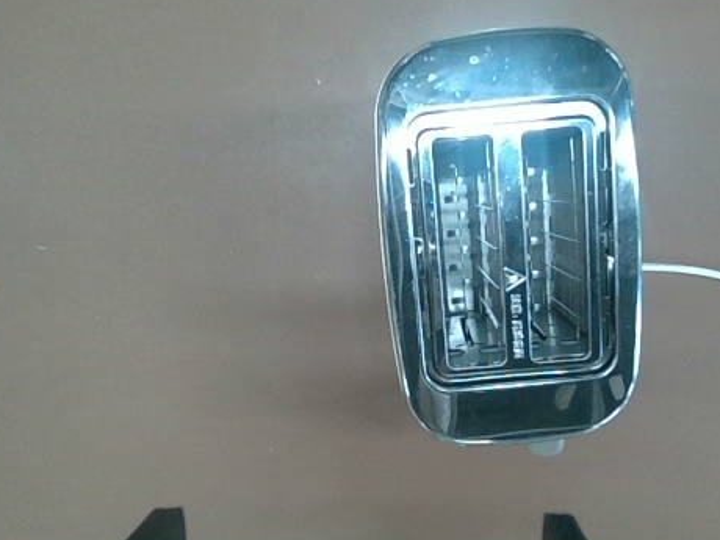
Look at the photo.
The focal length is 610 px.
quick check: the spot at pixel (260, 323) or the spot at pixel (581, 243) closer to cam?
The spot at pixel (581, 243).
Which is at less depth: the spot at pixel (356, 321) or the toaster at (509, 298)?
The toaster at (509, 298).
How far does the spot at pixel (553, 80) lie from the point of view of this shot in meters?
0.34 m.
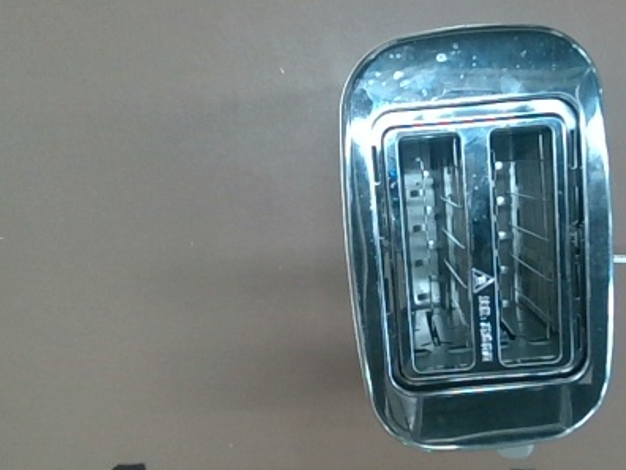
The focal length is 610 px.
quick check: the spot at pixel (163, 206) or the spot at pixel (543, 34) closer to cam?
The spot at pixel (543, 34).
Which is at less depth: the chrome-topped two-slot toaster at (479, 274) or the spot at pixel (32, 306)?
The chrome-topped two-slot toaster at (479, 274).
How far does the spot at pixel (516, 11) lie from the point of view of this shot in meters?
0.50 m.
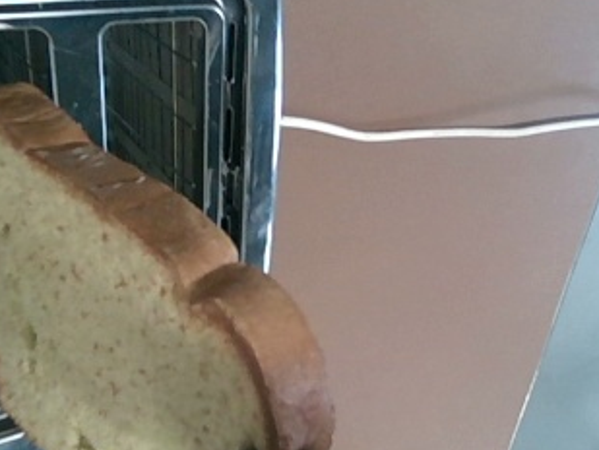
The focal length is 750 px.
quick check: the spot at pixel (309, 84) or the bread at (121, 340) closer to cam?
The bread at (121, 340).
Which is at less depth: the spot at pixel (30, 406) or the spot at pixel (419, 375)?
The spot at pixel (30, 406).
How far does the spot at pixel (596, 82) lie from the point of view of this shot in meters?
0.67 m.
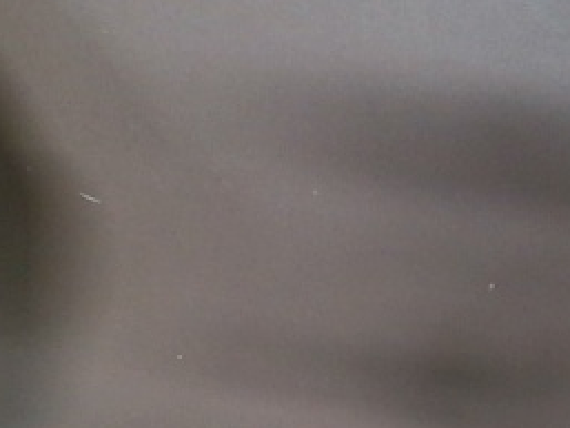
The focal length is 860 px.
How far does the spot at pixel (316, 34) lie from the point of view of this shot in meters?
0.34 m.
